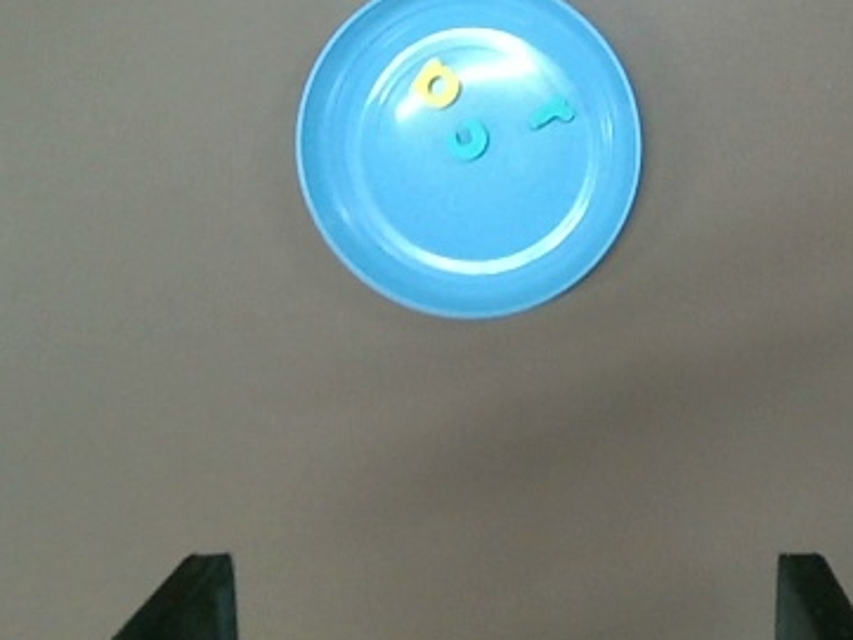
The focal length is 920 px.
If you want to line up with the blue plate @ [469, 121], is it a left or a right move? left
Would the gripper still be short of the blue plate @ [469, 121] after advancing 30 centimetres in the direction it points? Yes.
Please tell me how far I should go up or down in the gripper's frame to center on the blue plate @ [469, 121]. Up: 9.1 centimetres.
